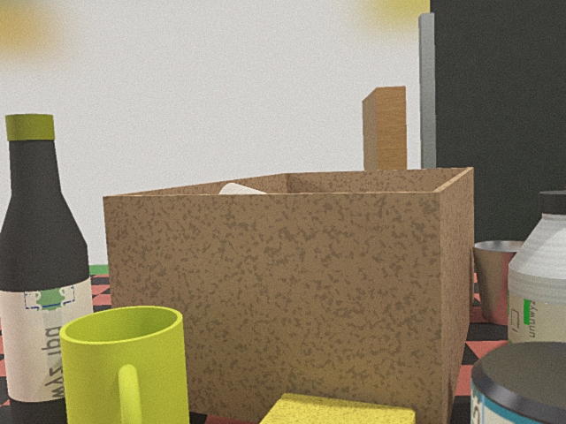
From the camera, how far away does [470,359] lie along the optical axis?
0.492m

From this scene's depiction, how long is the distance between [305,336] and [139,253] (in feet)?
0.483

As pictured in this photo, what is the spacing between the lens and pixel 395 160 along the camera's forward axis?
167.6 cm

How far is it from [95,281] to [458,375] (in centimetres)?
63.2

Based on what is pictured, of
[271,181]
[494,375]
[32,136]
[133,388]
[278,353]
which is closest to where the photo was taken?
[494,375]

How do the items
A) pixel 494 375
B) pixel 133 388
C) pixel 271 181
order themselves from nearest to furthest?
1. pixel 494 375
2. pixel 133 388
3. pixel 271 181

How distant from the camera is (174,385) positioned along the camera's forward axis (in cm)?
32.0

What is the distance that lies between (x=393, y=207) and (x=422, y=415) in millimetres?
137

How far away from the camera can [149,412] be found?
12.09 inches

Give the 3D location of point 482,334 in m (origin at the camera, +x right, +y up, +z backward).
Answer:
(0.209, -0.129, -0.555)

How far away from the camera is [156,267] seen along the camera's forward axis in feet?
1.345

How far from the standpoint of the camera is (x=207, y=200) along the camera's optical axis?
38.6cm

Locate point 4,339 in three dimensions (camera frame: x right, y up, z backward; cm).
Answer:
(-18.8, -8.6, -35.7)

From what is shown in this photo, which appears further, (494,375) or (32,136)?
(32,136)

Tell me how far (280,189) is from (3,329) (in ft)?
1.461

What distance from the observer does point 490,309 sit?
0.587m

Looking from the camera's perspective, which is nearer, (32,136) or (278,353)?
(32,136)

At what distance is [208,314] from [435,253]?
17.4cm

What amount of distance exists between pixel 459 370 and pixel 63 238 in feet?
1.125

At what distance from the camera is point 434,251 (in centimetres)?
32.7

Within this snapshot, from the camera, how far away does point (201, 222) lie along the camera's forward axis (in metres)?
0.390

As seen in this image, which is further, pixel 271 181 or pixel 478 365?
pixel 271 181

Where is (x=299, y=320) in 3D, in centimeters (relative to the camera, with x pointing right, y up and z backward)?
(1.1, -7.5, -36.8)
